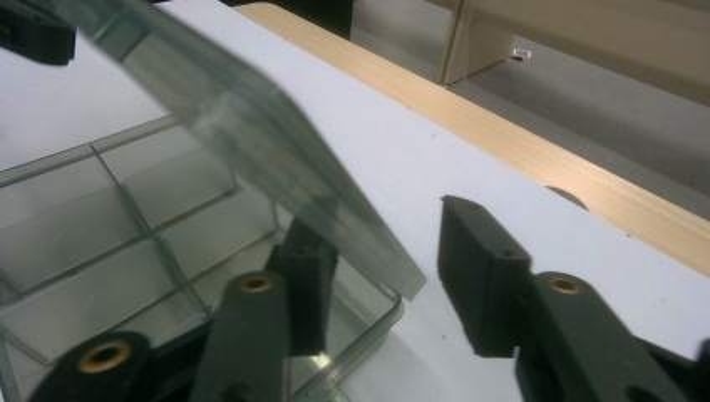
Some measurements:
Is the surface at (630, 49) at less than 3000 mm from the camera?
yes
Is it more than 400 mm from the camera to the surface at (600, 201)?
no
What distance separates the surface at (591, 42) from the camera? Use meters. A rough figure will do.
1.31 m
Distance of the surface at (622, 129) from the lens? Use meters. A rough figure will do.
1.64 m
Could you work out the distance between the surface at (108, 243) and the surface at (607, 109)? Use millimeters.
2129 mm
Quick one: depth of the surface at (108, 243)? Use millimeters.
205 mm
